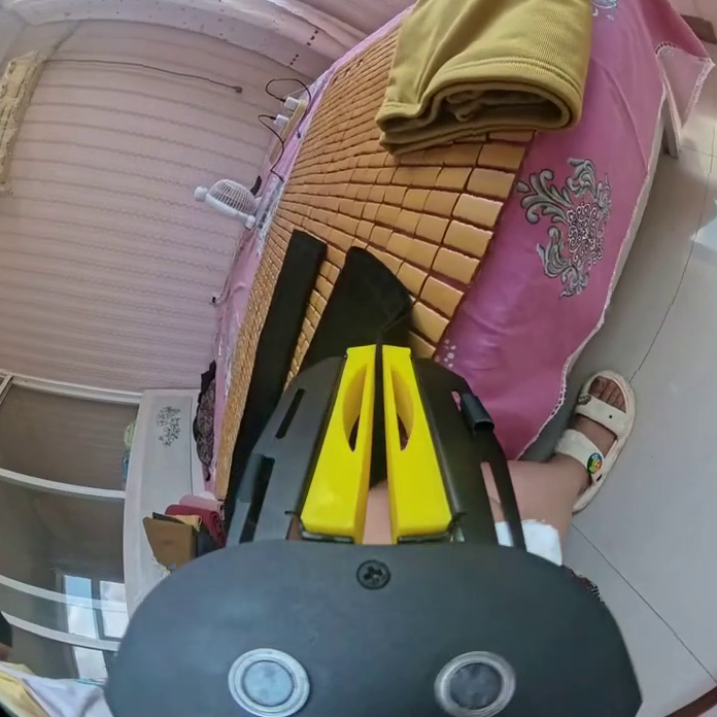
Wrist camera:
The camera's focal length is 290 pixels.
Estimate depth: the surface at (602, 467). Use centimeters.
About 41.4 cm
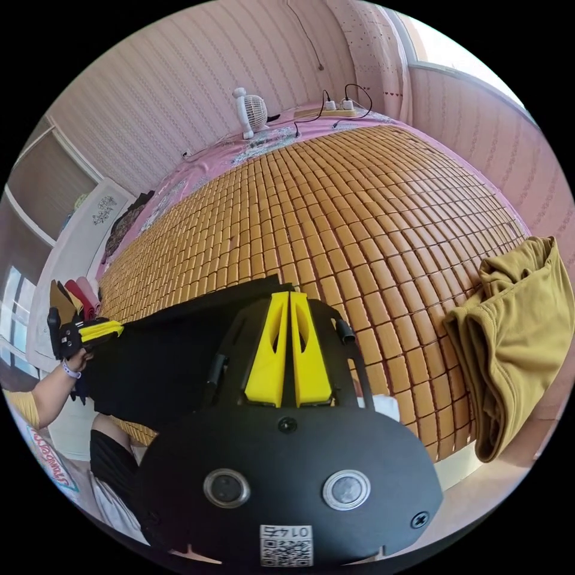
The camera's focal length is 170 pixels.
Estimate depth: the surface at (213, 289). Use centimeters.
About 27.6 cm
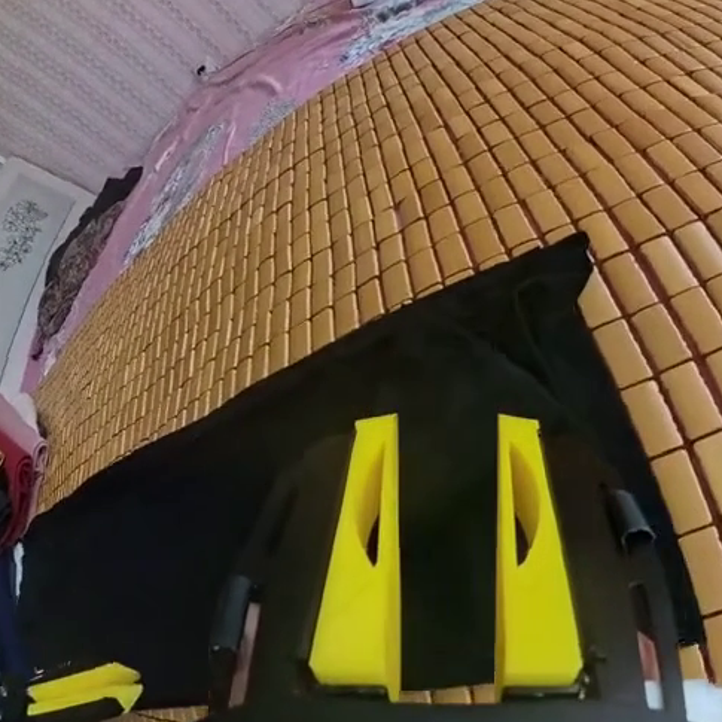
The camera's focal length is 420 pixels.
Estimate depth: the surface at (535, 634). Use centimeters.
About 5.3 cm
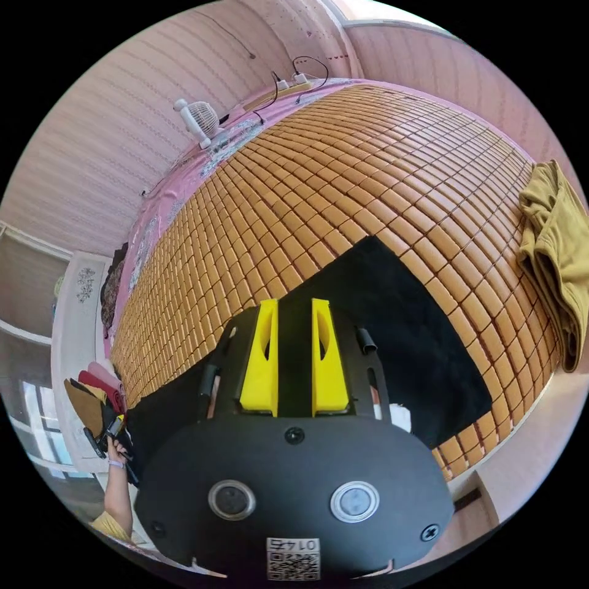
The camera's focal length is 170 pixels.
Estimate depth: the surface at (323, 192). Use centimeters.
About 22.7 cm
